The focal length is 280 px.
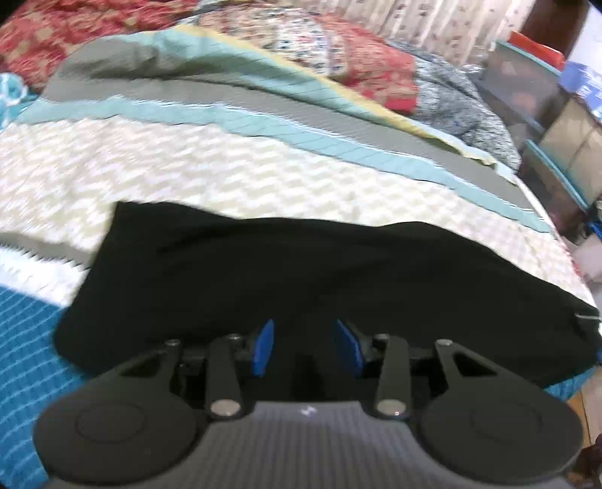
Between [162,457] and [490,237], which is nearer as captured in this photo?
[162,457]

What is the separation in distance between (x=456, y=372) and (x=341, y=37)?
73.7 centimetres

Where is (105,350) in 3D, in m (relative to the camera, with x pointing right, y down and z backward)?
(-0.133, 0.061, -0.142)

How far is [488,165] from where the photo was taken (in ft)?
2.23

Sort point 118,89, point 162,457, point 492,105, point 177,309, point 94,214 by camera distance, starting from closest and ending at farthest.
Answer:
point 162,457 < point 177,309 < point 94,214 < point 118,89 < point 492,105

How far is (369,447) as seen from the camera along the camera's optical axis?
1.86 inches

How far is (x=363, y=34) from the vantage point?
59.8 cm

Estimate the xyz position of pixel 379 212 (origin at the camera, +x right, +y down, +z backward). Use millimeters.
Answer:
(95, -61, -365)

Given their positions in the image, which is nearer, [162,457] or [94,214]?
[162,457]

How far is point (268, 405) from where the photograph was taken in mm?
61

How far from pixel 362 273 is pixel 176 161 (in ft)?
0.83

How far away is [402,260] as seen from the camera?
292mm

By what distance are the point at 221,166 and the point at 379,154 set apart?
29.3 cm

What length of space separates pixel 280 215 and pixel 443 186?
0.34 metres

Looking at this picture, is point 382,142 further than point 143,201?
Yes

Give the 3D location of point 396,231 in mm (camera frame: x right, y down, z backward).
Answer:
(101, -30, -310)

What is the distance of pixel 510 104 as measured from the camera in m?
0.87

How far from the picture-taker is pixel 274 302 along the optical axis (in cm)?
21.5

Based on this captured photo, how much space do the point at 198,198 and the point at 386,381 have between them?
262 millimetres

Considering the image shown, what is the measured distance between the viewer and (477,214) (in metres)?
0.46

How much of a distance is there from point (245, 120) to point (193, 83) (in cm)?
19.5

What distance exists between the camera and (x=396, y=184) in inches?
16.93

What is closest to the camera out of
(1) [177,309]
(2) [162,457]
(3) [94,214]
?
(2) [162,457]
